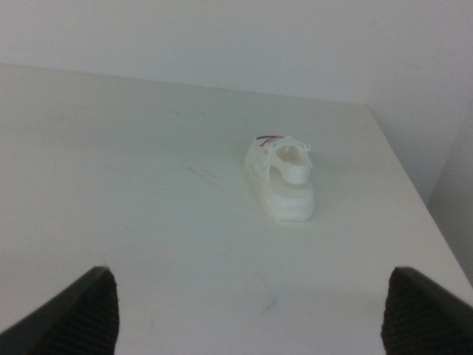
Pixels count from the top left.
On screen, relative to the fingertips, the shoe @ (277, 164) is higher.
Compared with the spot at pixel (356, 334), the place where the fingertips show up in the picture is higher.
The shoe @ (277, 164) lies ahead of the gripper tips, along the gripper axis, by 273 mm.
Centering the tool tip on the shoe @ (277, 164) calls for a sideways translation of 33 mm right.
